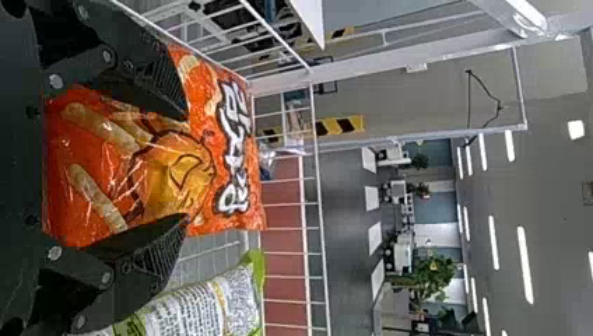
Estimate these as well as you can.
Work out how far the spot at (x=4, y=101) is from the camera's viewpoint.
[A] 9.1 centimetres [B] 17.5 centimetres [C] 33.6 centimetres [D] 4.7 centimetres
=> A
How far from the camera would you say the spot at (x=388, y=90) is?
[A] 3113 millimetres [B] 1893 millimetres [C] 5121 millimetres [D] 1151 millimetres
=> B
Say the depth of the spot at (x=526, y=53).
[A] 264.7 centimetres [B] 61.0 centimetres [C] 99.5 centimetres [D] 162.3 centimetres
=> D
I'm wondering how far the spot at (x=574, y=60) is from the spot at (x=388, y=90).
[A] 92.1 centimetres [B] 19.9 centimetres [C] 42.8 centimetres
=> A
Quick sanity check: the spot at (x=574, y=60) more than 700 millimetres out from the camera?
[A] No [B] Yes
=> B
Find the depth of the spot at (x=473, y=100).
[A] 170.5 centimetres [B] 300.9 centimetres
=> A
